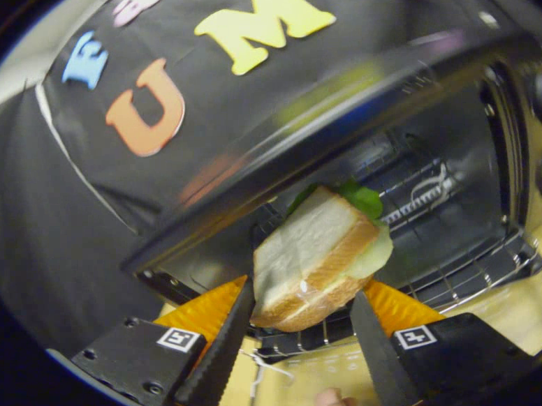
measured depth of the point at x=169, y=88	0.517 m.
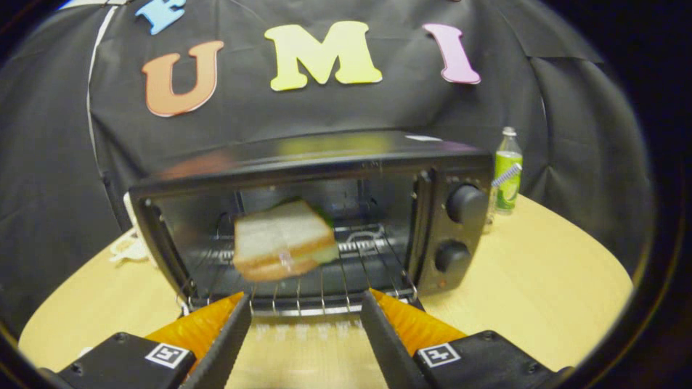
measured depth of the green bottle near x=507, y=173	0.302 m.
